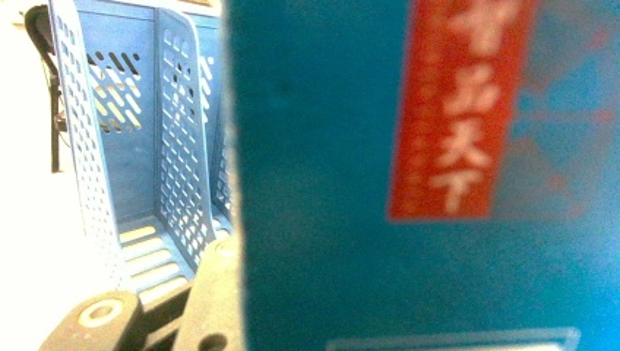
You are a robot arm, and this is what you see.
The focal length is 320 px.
Depth estimate for the spot at x=142, y=132, please. Measure in cm. Just the number.
37.1

Depth estimate for the spot at x=106, y=149, please. Measure in cm. Just the number.
36.0

Depth estimate for the spot at x=35, y=89, please. Measure in cm. Just the number.
130.4

Depth estimate for the spot at x=127, y=29, please. Measure in cm. Just the number.
30.9

Depth estimate for the spot at x=120, y=258, please. Measure in cm. Just the number.
26.5

Depth estimate for the spot at x=193, y=43, please. Measure in cm. Just the number.
27.3

